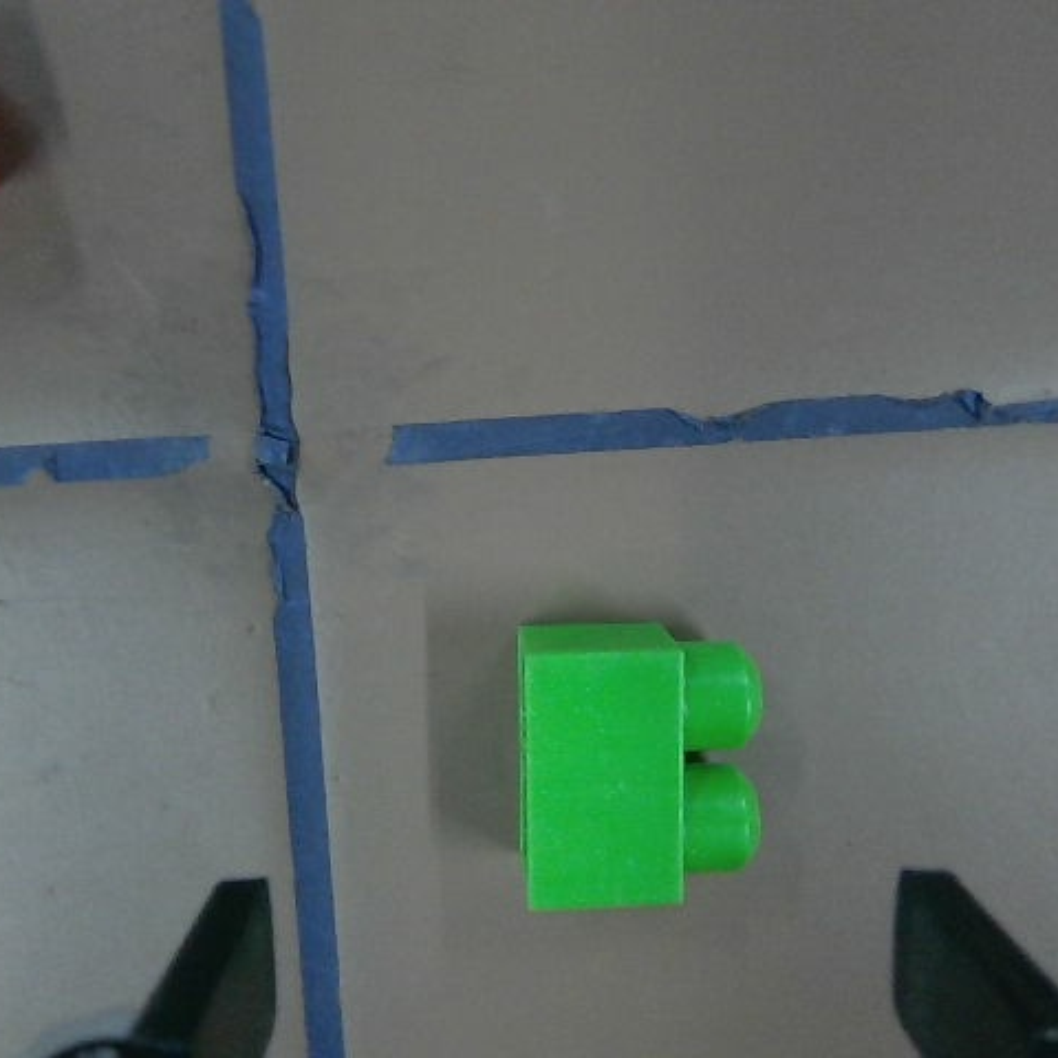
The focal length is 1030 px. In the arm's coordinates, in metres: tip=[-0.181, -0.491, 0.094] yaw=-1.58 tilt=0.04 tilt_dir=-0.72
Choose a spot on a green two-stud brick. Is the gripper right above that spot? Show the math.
Green two-stud brick: at (609, 763)
Spot straight below the gripper: (546, 749)
Error right in the image ≈ 0.015 m
Error up in the image ≈ -0.004 m
Image right, in the arm's axes = (cos(yaw), sin(yaw)) = (cos(-1.58), sin(-1.58)) = (-0.009, -1.000)
Image up, in the arm's axes = (-sin(yaw), cos(yaw)) = (1.000, -0.009)
Move = error right × image right + error up × image up = 0.015 × (-0.009, -1.000) + (-0.004) × (1.000, -0.009) = (-0.004, -0.015) m
Goal = tip + move = (-0.181, -0.491) + (-0.004, -0.015) = (-0.185, -0.506) m
Length of the move = √((-0.004)² + (-0.015)²) = 0.016 m
Lined up (within 0.02 m)? 0.016 < 0.02, so yes
